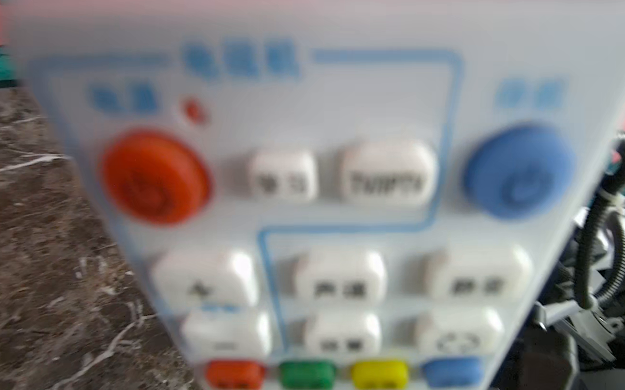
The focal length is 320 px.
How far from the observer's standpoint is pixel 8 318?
335mm

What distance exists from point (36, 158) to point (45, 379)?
0.280 metres

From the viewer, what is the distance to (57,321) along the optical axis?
35.2cm

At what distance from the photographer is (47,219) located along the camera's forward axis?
42.0 cm

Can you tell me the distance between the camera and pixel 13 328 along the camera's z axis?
0.331m

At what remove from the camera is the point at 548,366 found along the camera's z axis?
131 millimetres

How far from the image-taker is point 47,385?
1.031ft

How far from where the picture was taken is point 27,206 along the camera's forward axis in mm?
417

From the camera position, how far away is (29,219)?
409 mm

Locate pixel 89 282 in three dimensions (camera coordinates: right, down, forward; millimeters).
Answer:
(-249, 94, 393)

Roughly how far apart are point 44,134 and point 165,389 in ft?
1.249

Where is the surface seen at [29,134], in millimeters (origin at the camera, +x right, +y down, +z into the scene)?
(-384, -77, 488)

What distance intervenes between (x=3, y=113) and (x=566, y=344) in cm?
66.3

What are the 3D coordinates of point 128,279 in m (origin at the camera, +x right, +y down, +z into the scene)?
(-0.222, 0.097, 0.420)

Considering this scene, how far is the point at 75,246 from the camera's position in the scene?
0.413m

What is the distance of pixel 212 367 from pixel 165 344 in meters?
0.389
